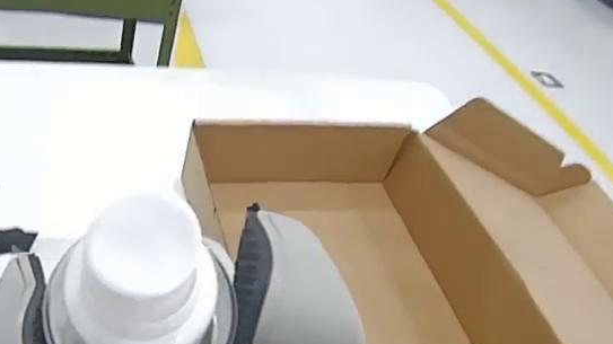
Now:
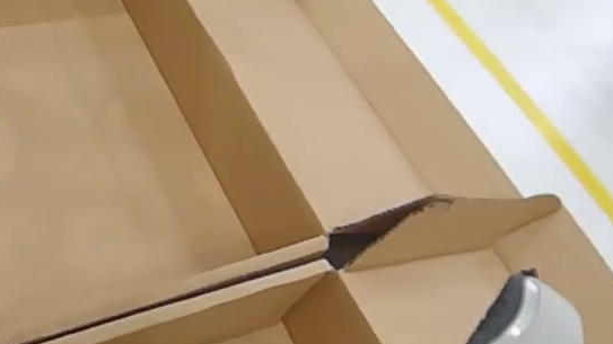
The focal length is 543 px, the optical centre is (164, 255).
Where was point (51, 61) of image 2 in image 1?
[334, 246]
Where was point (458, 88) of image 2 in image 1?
out of view
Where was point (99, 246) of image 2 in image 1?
out of view
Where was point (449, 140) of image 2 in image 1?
out of view
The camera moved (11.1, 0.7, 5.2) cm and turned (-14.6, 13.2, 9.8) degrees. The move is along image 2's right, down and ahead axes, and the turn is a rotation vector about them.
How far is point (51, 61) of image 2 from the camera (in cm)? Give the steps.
Same point in image 1: (334, 246)
Lens distortion: small
With the camera's turn undone = (334, 246) rotated by (14.6, -13.2, -9.8) degrees = (192, 89)
Shift in x = 192 - 51 = 141 px
Pixels from centre = 192 - 164 = 28 px
Depth = (focal length * move right - pixels from centre * move ahead) / shift = (543 * 11.1 - 28 * 5.2) / 141 = (6027.3 - 145.6) / 141 = 5881.7 / 141 = 41.7 cm
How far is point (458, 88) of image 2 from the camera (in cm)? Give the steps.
Same point in image 1: out of view, so can't triangulate
Depth ~ 152.3 cm
